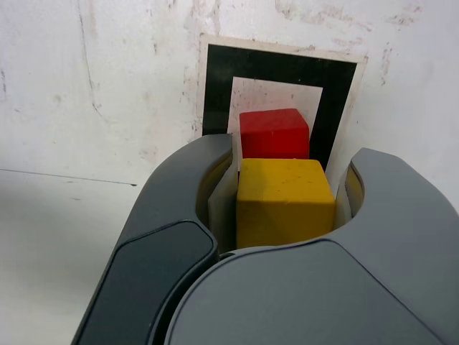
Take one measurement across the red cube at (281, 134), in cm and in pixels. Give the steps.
Actual span: about 4.0 cm
Endpoints: (240, 134), (309, 134)
Span in pixels = 309 - 240 = 69 px
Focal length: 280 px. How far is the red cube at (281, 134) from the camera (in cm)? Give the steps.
Depth = focal length * actual span / span in pixels = 280 * 4.0 / 69 = 16.2 cm
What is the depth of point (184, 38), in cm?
17.5
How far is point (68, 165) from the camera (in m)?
0.22
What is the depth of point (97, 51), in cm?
17.9
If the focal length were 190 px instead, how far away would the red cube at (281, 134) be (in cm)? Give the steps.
Depth = focal length * actual span / span in pixels = 190 * 4.0 / 69 = 11.0 cm
